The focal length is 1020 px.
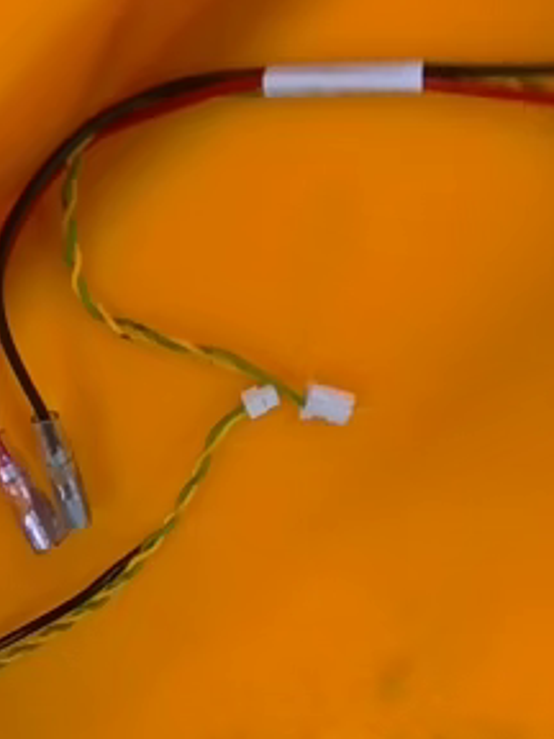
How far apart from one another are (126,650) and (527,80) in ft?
0.395

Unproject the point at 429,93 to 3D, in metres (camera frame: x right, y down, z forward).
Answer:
(0.023, -0.042, 0.165)

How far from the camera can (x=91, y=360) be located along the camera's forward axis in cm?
17.2

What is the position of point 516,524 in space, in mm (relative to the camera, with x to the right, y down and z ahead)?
(44, 29, 185)

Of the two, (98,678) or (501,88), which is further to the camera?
(98,678)

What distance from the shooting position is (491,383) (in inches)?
7.00

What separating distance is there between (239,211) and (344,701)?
9.6 centimetres

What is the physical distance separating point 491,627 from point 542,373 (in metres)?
0.050

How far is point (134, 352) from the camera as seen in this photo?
172 mm

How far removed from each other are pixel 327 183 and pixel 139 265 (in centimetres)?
3.3

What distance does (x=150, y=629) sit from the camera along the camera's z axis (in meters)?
0.187

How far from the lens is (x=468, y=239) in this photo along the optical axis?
0.171 m

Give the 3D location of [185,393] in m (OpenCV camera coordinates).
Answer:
(-0.016, 0.005, 0.175)

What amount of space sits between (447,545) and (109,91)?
3.83 inches

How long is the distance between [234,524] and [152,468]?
0.060 ft

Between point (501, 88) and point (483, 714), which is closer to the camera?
point (501, 88)

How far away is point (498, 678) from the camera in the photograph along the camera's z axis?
19.4cm

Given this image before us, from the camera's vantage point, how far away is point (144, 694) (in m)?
0.191

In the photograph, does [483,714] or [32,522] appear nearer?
[32,522]

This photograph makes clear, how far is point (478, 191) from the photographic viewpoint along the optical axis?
0.555 feet

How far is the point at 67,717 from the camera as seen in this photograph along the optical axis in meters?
0.191
